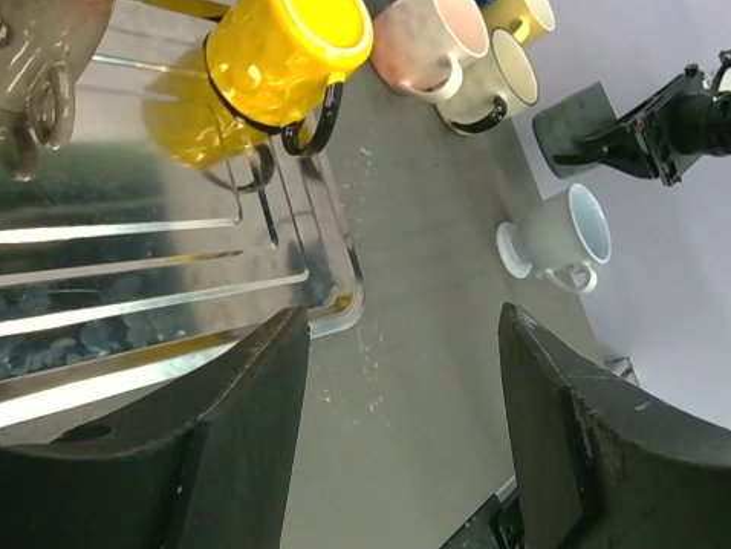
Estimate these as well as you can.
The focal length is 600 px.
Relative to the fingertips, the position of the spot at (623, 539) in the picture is lower.
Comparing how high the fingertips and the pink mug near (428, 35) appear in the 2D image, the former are lower.
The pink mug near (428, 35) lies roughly 43 centimetres from the fingertips.
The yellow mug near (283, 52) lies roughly 27 centimetres from the fingertips.
